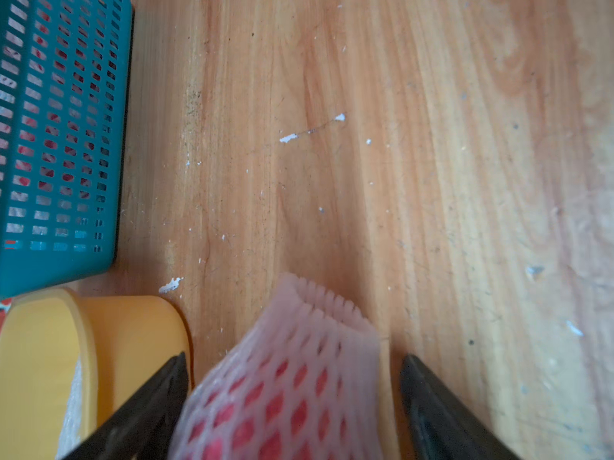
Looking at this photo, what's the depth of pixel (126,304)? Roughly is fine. The depth is 15 centimetres.
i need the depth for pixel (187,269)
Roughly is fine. I'd estimate 18 centimetres.
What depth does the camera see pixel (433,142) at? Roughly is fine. The camera is 11 centimetres from pixel (433,142).
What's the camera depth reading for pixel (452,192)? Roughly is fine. Looks like 11 centimetres.
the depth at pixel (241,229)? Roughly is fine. I'd say 16 centimetres.
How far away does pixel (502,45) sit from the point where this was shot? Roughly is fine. 11 centimetres.
